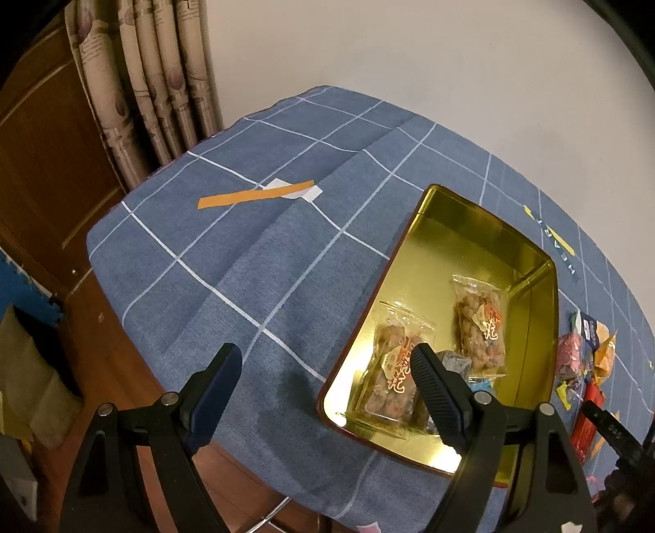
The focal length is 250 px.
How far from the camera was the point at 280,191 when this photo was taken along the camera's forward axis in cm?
26.9

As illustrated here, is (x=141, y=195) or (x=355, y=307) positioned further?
(x=141, y=195)

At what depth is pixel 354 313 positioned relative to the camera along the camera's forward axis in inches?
8.10

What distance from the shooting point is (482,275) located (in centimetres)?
23.3

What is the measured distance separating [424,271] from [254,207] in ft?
0.61

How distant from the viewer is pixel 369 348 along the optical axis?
0.19 m

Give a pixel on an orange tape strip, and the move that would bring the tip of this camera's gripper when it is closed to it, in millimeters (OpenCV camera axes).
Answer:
(254, 195), offset (-81, -128, 134)

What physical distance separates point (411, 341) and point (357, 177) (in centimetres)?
19.7

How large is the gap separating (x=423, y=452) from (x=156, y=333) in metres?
0.24

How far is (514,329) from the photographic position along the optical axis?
0.675 feet

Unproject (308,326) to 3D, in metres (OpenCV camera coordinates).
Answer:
(-0.014, 0.037, 0.194)

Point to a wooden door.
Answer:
[49,156]

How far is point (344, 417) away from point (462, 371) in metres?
0.09

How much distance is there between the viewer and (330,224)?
246mm

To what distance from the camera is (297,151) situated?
1.026 ft

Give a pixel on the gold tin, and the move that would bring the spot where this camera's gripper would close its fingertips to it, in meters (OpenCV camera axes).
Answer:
(532, 263), offset (0.236, -0.053, 0.086)

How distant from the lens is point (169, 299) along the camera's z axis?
0.20 meters

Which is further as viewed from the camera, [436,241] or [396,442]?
[436,241]

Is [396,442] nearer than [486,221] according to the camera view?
Yes

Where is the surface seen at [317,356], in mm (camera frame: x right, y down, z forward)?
(-7, 59, 185)
